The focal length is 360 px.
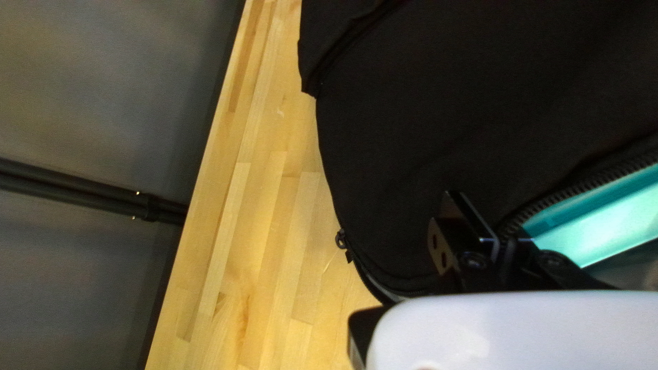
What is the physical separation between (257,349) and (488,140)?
32.2cm

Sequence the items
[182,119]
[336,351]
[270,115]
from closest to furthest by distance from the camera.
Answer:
[336,351], [270,115], [182,119]

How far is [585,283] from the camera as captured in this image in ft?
0.345

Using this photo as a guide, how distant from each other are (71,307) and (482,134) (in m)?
0.608

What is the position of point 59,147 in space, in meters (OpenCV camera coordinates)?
(-0.385, -0.065, 0.521)

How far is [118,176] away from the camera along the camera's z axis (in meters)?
0.586

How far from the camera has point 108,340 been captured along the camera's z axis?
577 mm

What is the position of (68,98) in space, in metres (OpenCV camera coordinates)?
(-0.374, -0.137, 0.524)

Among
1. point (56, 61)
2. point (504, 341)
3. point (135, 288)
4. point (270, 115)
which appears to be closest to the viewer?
point (504, 341)

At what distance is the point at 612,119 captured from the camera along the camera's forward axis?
0.134 m

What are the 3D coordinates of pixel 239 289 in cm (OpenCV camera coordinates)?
(-10.2, 11.3, 42.1)

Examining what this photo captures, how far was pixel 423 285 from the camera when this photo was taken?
0.193 m

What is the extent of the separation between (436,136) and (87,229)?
55.4 centimetres

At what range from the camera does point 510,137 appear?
17.2 cm

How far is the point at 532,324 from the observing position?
0.244 ft

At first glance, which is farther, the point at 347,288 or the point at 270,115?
the point at 270,115

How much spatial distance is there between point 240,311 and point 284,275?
0.240 feet

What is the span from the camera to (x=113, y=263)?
0.581 meters

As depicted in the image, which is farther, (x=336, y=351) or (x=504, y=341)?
(x=336, y=351)

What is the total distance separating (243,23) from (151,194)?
326 mm

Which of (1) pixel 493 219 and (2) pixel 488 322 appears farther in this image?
(1) pixel 493 219

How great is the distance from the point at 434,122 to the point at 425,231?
0.064 meters

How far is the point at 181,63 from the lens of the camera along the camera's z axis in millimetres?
654
